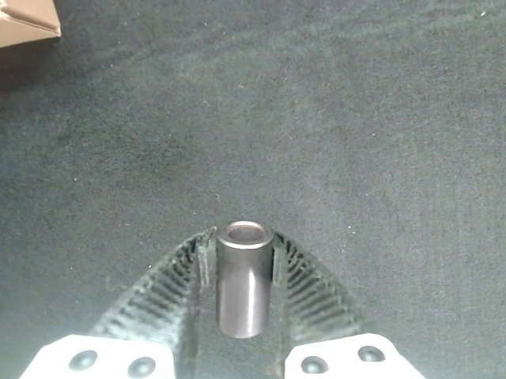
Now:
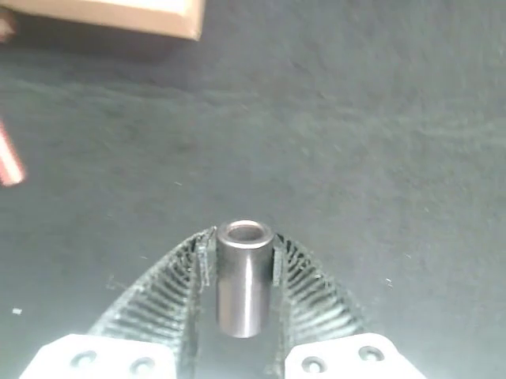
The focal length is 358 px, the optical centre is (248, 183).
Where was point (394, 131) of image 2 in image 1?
[307, 46]
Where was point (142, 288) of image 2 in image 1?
on the gripper
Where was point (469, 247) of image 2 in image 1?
[434, 164]
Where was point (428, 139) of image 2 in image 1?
[353, 44]
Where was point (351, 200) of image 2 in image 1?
[277, 146]
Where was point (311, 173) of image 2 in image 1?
[221, 127]
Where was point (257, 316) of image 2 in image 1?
moved
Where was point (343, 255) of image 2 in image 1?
[285, 212]
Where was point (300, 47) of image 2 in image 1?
out of view
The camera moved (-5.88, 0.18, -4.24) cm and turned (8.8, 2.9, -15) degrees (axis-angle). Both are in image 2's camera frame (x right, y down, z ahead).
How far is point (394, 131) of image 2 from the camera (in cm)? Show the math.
Same point in image 1: (307, 46)
Lens distortion: small
Corrected for the turn = (307, 46) rotated by (-8.8, -2.9, 15) degrees = (311, 123)
Parallax in x = 311 - 394 = -83 px
Pixels from centre = 311 - 248 = 63 px
Depth = (focal length * move right - pixels from centre * move ahead) / parallax = (358 * (-5.88) - 63 * (-4.24)) / (-83) = (-2105.04 - (-267.12)) / (-83) = -1837.92 / (-83) = 22.1 cm
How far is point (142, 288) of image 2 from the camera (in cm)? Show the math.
Same point in image 1: it moves with the camera, so can't triangulate
Estimated depth ≈ 9.5 cm
